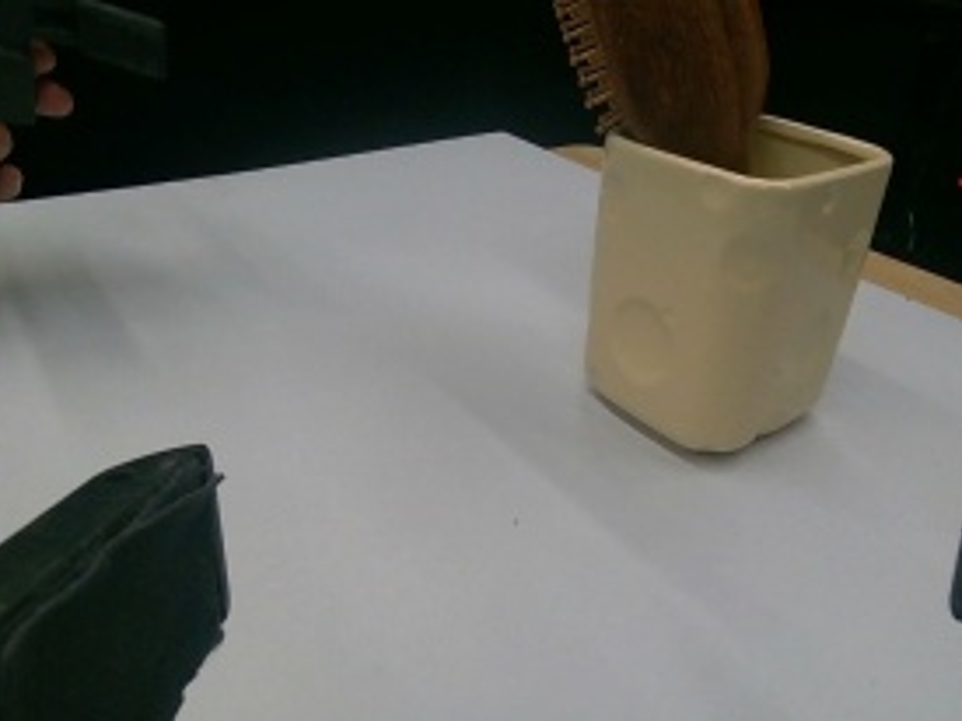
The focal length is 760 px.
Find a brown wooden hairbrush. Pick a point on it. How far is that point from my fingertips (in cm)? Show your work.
Where the fingertips would meet: at (583, 463), depth ≈ 11.2 cm
Brown wooden hairbrush: at (666, 54), depth ≈ 25.4 cm
Forward = object depth - fingertip depth = 25.4 - 11.2 = 14.2 cm
Right of the fingertips ≈ 3.9 cm
Down from the fingertips ≈ -12.9 cm
Distance = sqrt(forward^2 + right^2 + down^2) = sqrt(14.2^2 + 3.9^2 + (-12.9)^2) = 19.6 cm
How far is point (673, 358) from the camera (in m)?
0.276
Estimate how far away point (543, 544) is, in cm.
25.5
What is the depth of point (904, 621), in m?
0.232
